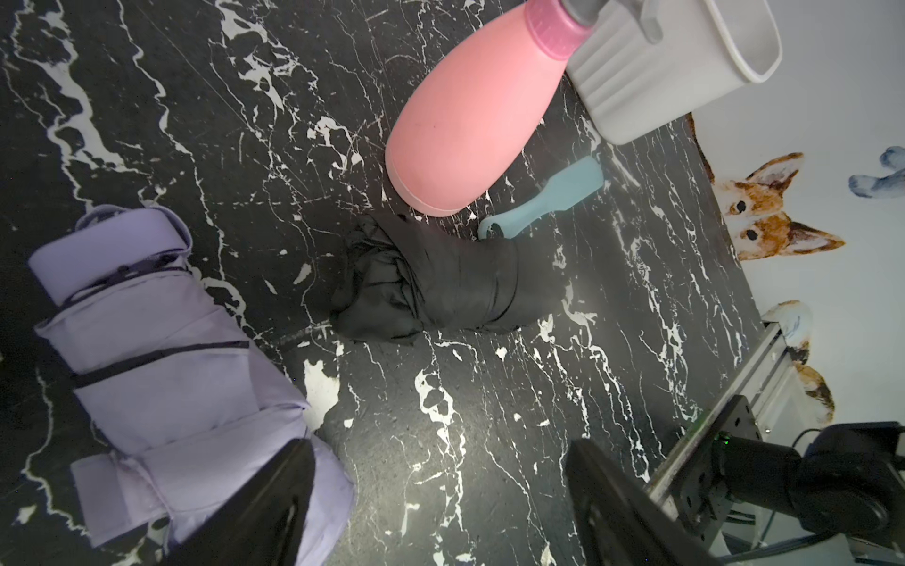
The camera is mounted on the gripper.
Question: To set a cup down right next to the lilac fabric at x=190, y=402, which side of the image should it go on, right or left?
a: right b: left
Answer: b: left

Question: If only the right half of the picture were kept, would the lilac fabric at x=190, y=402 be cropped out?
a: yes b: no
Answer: a: yes

